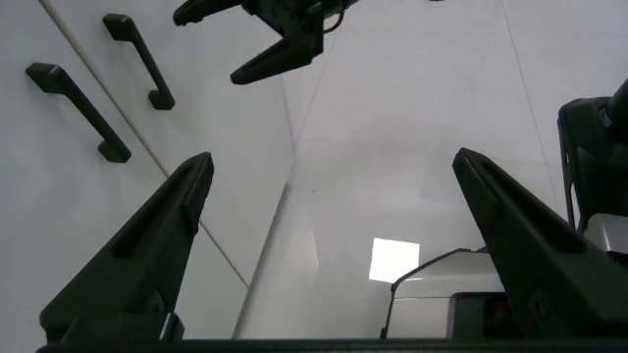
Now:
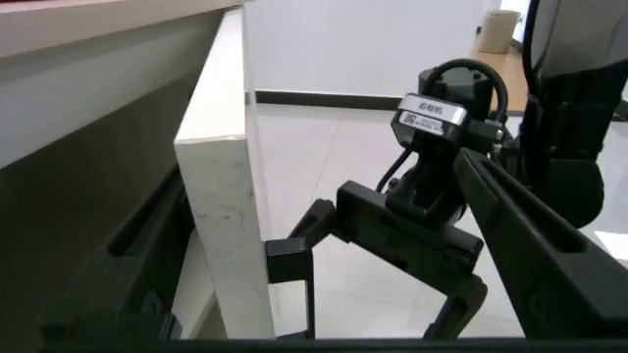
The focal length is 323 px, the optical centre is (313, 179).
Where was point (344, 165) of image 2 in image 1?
[373, 34]
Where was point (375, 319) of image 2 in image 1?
[389, 163]
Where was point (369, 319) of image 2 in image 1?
[384, 163]
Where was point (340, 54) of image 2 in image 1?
out of view
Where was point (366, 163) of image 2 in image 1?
[395, 32]
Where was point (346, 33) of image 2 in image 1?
out of view
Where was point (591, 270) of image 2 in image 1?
on the gripper
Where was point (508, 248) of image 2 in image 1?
on the gripper
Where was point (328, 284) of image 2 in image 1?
[351, 138]
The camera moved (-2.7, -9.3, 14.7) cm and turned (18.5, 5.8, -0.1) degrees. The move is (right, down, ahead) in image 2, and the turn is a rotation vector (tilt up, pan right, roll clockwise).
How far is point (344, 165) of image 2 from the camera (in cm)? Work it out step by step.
In image 1: (373, 34)
Lens distortion: small
Without the rotation = (373, 34) rotated by (-18.5, -5.8, 0.1) degrees = (336, 148)
Disparity in y = 148 - 165 = -17 px
Pixels from centre = 148 - 179 = -31 px
Depth = (focal length * move down - pixels from centre * move ahead) / disparity = (323 * (-9.3) - (-31) * 14.7) / (-17) = (-3003.9 - (-455.7)) / (-17) = -2548.2 / (-17) = 149.9 cm
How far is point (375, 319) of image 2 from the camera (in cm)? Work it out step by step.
In image 1: (389, 163)
Lens distortion: small
Without the rotation = (389, 163) rotated by (-18.5, -5.8, 0.1) degrees = (357, 269)
Disparity in y = 269 - 319 = -50 px
Pixels from centre = 269 - 179 = 90 px
Depth = (focal length * move down - pixels from centre * move ahead) / disparity = (323 * (-9.3) - 90 * 14.7) / (-50) = (-3003.9 - 1323) / (-50) = -4326.9 / (-50) = 86.5 cm
